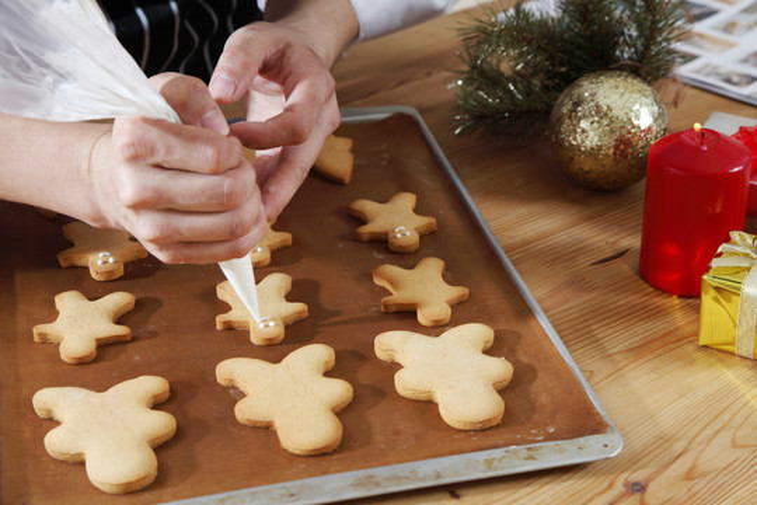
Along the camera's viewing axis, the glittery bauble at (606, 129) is 85.2 cm out.
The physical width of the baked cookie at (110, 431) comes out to 7.5 cm.
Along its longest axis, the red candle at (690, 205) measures 9.9 cm.
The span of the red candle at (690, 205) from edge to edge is 6.0 cm.
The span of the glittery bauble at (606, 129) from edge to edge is 7.9 cm.
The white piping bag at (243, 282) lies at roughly 76.5 cm from the camera.
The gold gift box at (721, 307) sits 74.1 cm from the camera.
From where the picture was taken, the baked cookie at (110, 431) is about 70.7 cm away.
